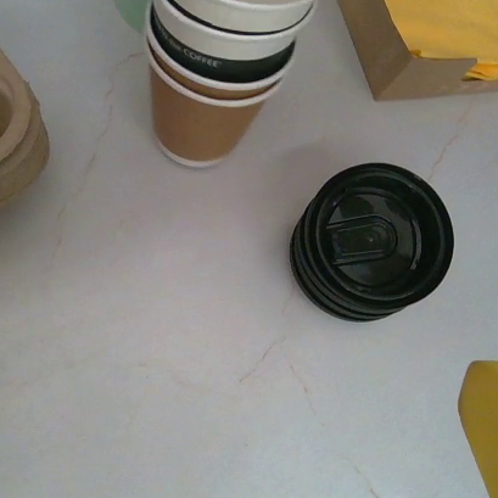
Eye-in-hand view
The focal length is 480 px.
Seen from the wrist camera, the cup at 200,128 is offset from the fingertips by 1 cm left.
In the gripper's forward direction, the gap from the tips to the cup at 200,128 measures 21 cm.
